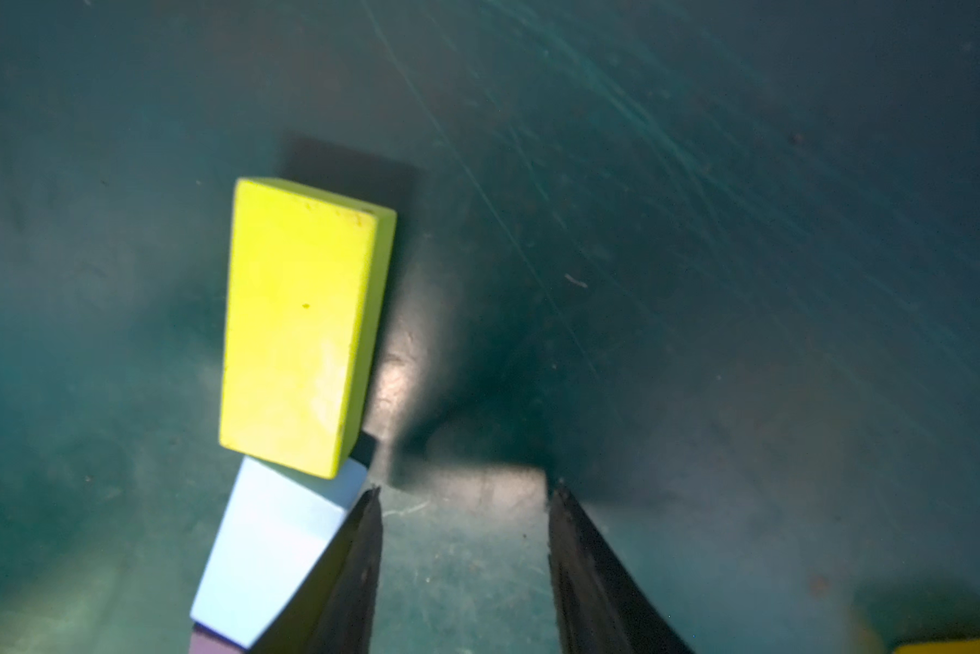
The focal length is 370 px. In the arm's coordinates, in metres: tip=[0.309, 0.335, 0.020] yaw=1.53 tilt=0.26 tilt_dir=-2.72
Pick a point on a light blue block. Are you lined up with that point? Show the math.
Light blue block: at (288, 509)
Going straight down, the gripper lands at: (460, 506)
Gap right in the image ≈ -0.039 m
Gap up in the image ≈ 0.008 m
Image right, in the arm's axes = (cos(yaw), sin(yaw)) = (cos(1.53), sin(1.53)) = (0.041, 0.999)
Image up, in the arm's axes = (-sin(yaw), cos(yaw)) = (-0.999, 0.041)
Move = gap right × image right + gap up × image up = -0.039 × (0.041, 0.999) + 0.008 × (-0.999, 0.041) = (-0.010, -0.039) m
Target = tip + move = (0.309, 0.335) + (-0.010, -0.039) = (0.299, 0.296) m
Distance to move = √((-0.010)² + (-0.039)²) = 0.040 m
Lined up (within 0.02 m)? 0.040 ≥ 0.02, so no
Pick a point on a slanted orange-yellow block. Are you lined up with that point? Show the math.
Slanted orange-yellow block: at (310, 237)
Going straight down, the gripper lands at: (460, 506)
Gap right in the image ≈ -0.029 m
Gap up in the image ≈ 0.068 m
Image right, in the arm's axes = (cos(yaw), sin(yaw)) = (cos(1.53), sin(1.53)) = (0.041, 0.999)
Image up, in the arm's axes = (-sin(yaw), cos(yaw)) = (-0.999, 0.041)
Move = gap right × image right + gap up × image up = -0.029 × (0.041, 0.999) + 0.068 × (-0.999, 0.041) = (-0.069, -0.026) m
Target = tip + move = (0.309, 0.335) + (-0.069, -0.026) = (0.240, 0.309) m
Distance to move = √((-0.069)² + (-0.026)²) = 0.074 m
Lined up (within 0.02 m)? 0.074 ≥ 0.02, so no
